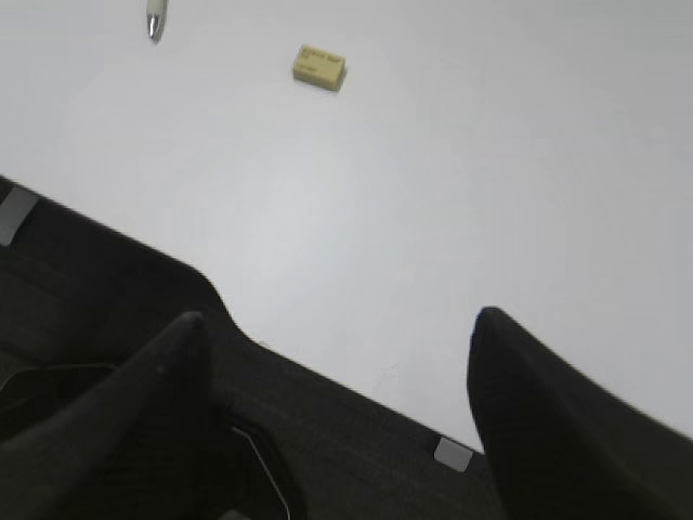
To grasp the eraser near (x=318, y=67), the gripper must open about 3.4 cm.
